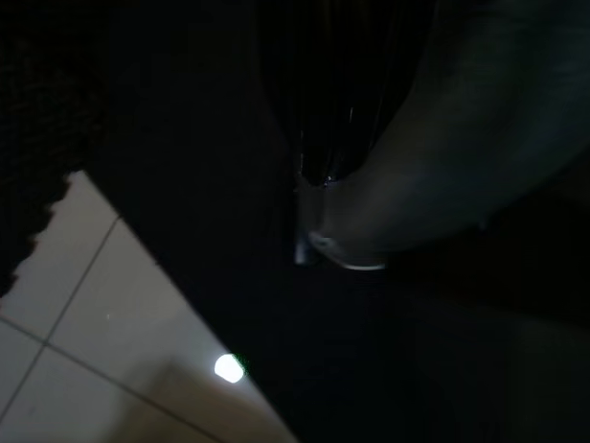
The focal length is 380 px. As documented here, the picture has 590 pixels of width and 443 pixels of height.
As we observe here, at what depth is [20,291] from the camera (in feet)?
1.883

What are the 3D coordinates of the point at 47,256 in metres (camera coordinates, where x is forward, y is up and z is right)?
(0.581, -0.055, -0.387)

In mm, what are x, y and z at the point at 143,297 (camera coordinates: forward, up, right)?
(584, -119, -237)

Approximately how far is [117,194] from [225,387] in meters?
0.349

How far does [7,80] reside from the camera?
1.551 ft

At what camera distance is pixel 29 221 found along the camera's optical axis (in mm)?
567

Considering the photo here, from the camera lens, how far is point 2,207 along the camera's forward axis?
0.528 m

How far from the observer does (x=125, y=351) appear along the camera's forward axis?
57.4 centimetres

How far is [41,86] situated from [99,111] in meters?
0.088

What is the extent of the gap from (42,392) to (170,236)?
30.2cm

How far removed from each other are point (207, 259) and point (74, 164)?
0.256 m

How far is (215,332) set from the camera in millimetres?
586

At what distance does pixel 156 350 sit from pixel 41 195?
0.294 metres

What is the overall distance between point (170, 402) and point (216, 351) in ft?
0.341

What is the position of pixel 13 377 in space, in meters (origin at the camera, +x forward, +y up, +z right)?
(0.560, -0.236, -0.427)

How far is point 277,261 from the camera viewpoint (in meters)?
0.604

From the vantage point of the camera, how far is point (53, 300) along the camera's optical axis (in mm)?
576

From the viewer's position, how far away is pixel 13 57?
0.470 meters
